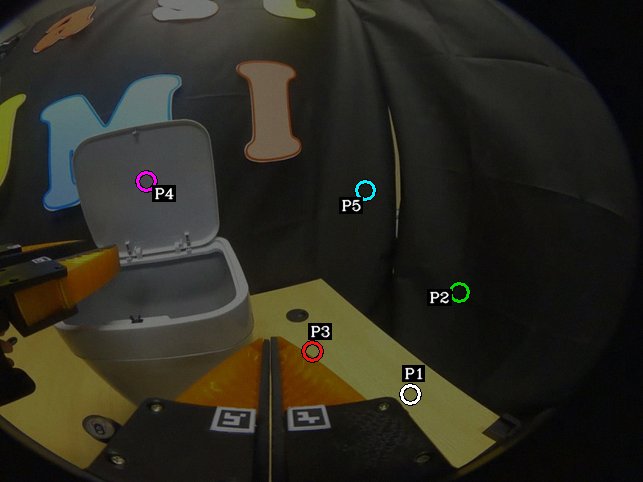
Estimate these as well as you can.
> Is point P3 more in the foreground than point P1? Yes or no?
no
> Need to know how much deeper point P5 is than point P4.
41.5 cm
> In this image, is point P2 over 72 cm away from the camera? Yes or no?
no
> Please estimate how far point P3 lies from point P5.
46.7 cm
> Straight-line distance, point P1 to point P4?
53.6 cm
